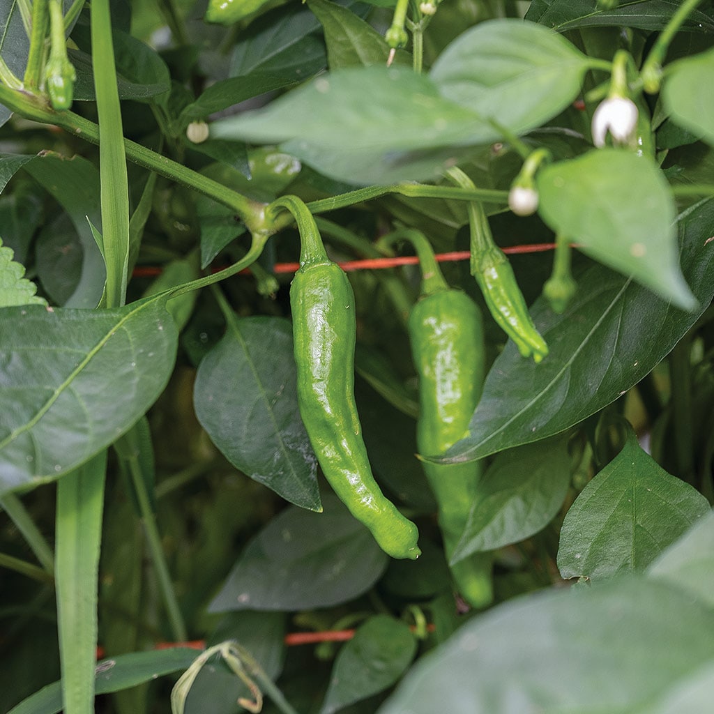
Report the depth value at the glossy leaf at (258, 408). Give it in centimetres. Answer in a sentence.

Relative to the camera, the glossy leaf at (258, 408) sits at a depth of 32.7 cm.

Which has the larger depth value, the long curved green pepper at (449, 408) or the white pepper flower at (614, 120)? Answer in a sentence.

As for the long curved green pepper at (449, 408) and the white pepper flower at (614, 120), the farther away is the long curved green pepper.

Which is more close to camera, the green plant stem at (157, 552) or point (558, 604)? Answer in a sentence.

In the comparison between the green plant stem at (157, 552) and point (558, 604), the closer to the camera is point (558, 604).

In this picture, how far from the camera is the red string at (366, 263), in centimetres? Answer in a sentence.

In this image, the depth of the red string at (366, 263) is roughly 37.8 cm.

Depth of point (259, 44) from the viewer, in centimetres? Answer in a sentence.

The z-distance from the camera to point (259, 44) is 36.4 cm.

